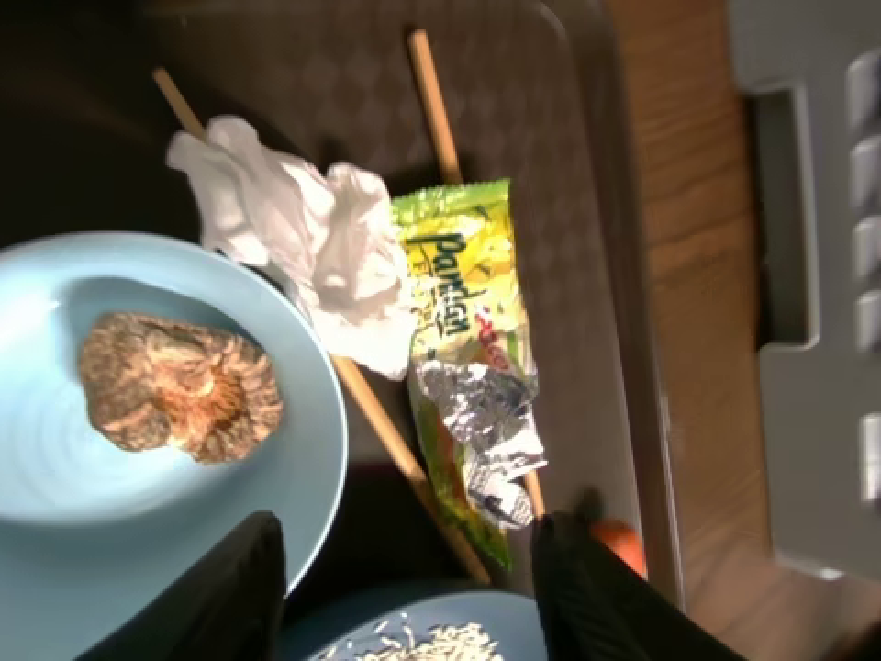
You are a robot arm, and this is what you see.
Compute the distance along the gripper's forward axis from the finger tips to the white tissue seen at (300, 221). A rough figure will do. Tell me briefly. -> Still 0.09 m.
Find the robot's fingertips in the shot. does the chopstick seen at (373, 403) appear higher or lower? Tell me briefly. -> In the shot, the chopstick seen at (373, 403) appears higher than the robot's fingertips.
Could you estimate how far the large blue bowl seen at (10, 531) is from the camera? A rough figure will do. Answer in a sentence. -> I'd say 0.18 m.
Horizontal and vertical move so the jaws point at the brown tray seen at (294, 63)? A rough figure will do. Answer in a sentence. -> Slide 0.04 m to the left and 0.06 m up.
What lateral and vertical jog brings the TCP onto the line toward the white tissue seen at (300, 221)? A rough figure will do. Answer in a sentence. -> Correction is 0.03 m to the left and 0.03 m up.
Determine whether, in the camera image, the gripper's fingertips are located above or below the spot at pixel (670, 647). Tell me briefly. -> The gripper's fingertips appear above the spot at pixel (670, 647) in the camera image.
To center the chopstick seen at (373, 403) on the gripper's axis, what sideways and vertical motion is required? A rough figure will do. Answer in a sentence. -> In the gripper frame, pointing the fingers straight at the chopstick seen at (373, 403) calls for a shift of 0.01 m to the left and 0.05 m down.
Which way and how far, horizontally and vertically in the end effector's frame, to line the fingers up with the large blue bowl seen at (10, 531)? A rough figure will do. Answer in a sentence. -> To center the large blue bowl seen at (10, 531) on the tool axis, the gripper moves 0.12 m to the left and 0.06 m down.
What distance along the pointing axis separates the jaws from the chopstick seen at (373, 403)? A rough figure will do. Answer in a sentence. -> That'd be 0.12 m.
